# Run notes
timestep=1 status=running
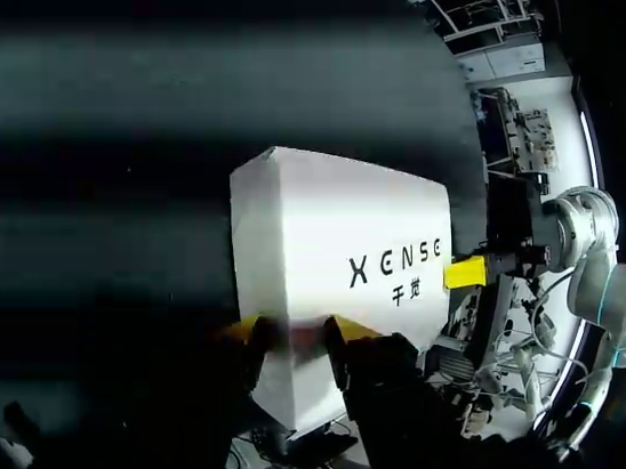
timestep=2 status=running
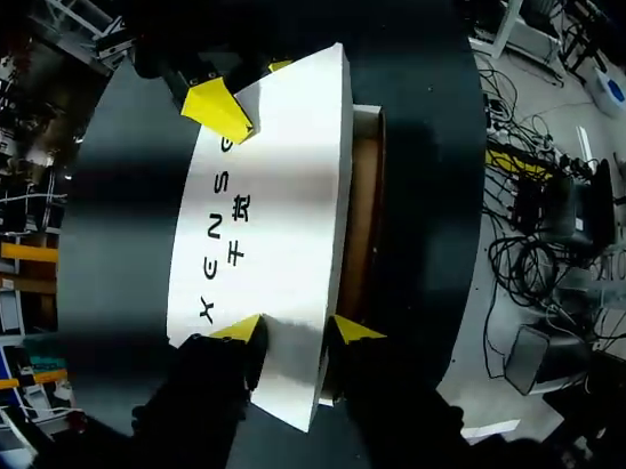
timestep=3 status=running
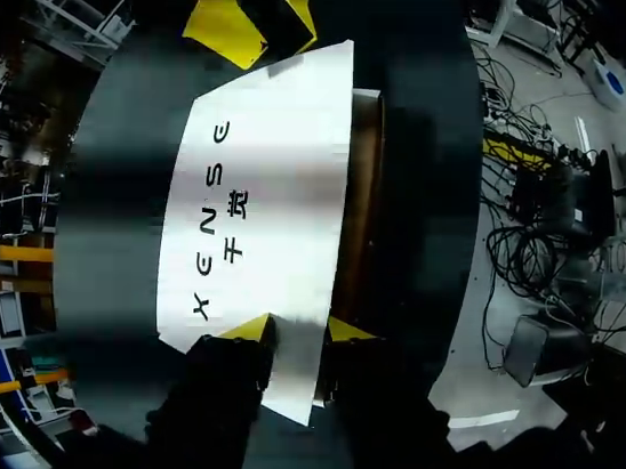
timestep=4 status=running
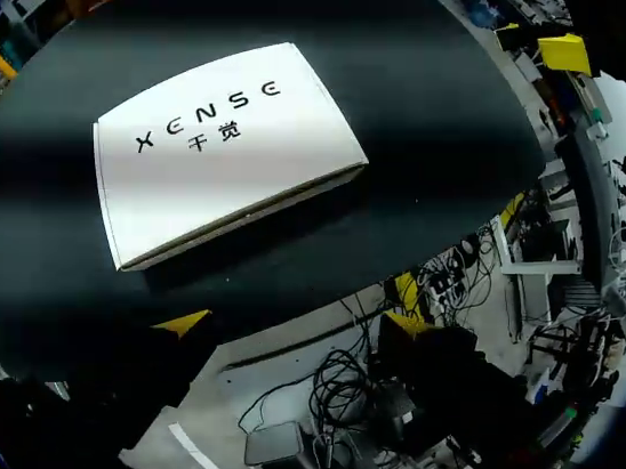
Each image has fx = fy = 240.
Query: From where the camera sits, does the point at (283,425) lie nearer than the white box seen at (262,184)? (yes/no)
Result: no
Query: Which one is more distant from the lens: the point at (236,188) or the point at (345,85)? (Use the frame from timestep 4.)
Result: the point at (345,85)
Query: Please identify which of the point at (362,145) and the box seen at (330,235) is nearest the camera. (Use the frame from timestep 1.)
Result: the box seen at (330,235)
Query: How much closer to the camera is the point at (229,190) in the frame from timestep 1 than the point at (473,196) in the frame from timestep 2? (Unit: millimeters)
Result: 37 millimetres
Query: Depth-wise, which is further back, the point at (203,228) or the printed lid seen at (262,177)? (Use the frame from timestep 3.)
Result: the point at (203,228)
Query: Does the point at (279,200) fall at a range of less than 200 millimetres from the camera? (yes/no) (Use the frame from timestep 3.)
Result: yes
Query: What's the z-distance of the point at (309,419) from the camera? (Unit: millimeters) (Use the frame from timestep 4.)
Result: 773 millimetres
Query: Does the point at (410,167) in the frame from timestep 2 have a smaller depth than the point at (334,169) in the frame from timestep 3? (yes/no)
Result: no
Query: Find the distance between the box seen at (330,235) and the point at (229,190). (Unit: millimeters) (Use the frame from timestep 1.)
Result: 57 millimetres
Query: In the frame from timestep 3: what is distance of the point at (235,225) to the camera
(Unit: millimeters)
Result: 124 millimetres
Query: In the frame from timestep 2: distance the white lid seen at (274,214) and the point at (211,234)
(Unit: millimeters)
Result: 54 millimetres
